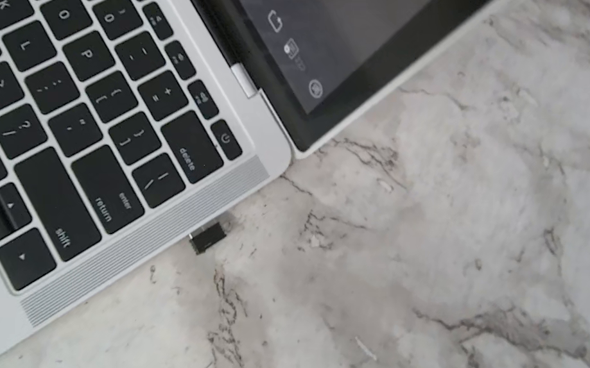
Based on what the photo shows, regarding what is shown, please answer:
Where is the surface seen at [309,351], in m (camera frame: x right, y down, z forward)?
(0.005, 0.066, 0.184)

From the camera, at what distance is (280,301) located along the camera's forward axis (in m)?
0.184

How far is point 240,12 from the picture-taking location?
17.8 centimetres

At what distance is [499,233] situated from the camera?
0.718 feet

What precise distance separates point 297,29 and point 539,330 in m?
0.171

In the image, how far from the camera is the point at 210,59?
0.610 ft

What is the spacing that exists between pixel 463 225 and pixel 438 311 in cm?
4.0

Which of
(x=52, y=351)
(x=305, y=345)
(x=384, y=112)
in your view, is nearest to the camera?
(x=52, y=351)

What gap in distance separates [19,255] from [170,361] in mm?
70

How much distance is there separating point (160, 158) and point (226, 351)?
7.9 centimetres

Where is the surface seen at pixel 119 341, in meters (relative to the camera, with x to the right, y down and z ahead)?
(-0.070, 0.058, 0.163)

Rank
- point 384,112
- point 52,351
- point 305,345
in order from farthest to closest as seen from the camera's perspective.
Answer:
point 384,112, point 305,345, point 52,351

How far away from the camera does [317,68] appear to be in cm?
16.1

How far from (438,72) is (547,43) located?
6.9 cm

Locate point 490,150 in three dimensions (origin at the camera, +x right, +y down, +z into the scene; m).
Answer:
(0.095, -0.015, 0.226)

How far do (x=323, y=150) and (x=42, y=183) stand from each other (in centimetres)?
12.1

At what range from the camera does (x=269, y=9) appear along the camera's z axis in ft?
0.545

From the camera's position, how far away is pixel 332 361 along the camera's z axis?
18.6 centimetres

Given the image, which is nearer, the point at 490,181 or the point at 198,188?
the point at 198,188

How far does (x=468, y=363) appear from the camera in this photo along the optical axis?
0.203 m

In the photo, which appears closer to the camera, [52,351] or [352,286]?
[52,351]

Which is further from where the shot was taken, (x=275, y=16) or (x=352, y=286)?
(x=352, y=286)

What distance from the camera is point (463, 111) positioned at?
0.742 ft
